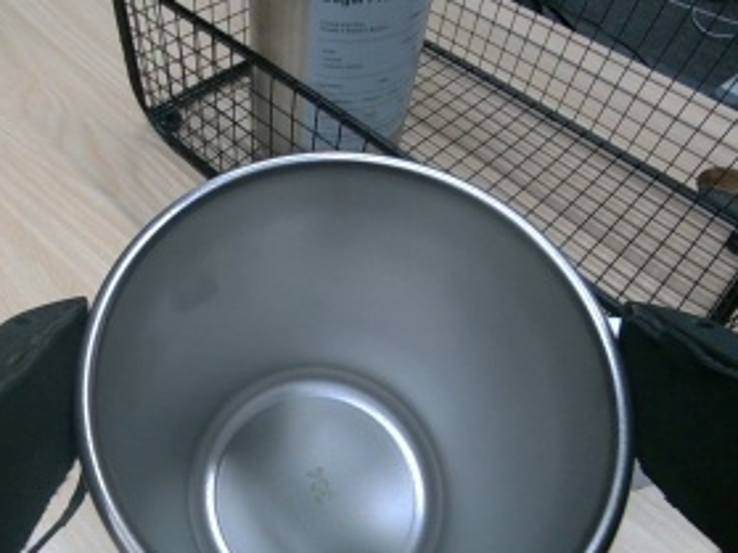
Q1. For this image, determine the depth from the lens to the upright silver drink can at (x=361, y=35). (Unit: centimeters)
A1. Roughly 24.8 cm from the viewpoint.

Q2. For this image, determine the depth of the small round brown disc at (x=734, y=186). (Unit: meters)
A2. It's roughly 0.386 m from the lens.

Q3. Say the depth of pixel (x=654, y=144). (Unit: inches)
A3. 15.7 in.

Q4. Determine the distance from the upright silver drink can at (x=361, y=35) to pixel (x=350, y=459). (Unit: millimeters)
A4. Straight line: 192 mm.

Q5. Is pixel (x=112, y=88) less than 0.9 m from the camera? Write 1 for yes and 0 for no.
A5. 1

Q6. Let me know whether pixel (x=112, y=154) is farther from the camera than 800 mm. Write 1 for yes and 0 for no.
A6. 0

